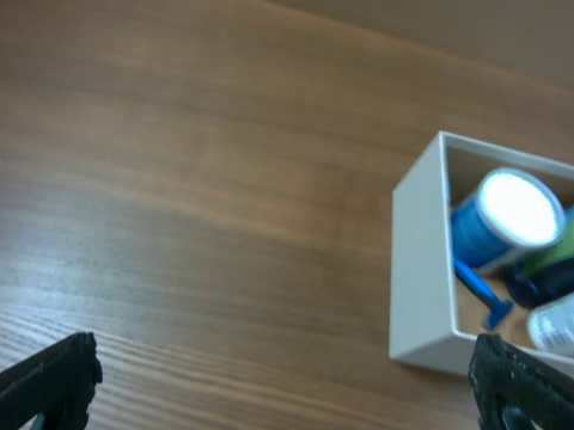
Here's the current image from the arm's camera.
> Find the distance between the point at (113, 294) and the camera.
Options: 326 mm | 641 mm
326 mm
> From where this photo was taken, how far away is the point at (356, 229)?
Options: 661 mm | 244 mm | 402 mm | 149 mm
402 mm
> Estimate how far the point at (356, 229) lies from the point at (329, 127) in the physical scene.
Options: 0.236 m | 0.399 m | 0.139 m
0.139 m
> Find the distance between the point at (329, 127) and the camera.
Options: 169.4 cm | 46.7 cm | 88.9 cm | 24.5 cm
46.7 cm
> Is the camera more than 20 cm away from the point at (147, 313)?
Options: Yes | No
Yes
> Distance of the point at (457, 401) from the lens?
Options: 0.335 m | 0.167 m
0.335 m
